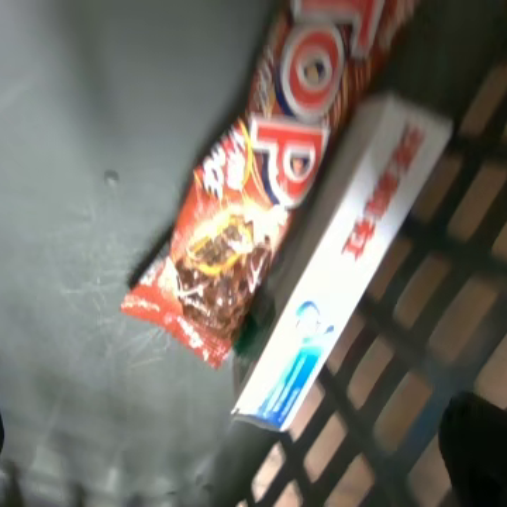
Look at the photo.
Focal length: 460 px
Does shifting the gripper leftward increase its distance from the long white box located at x=351, y=254?
yes

Is a 3 centimeters forward movement of the gripper going to overshoot the long white box located at x=351, y=254 with the fingertips?
no

Does the gripper's pointing line miss the red snack packet located at x=238, y=211 by more than 2 centimeters?
no

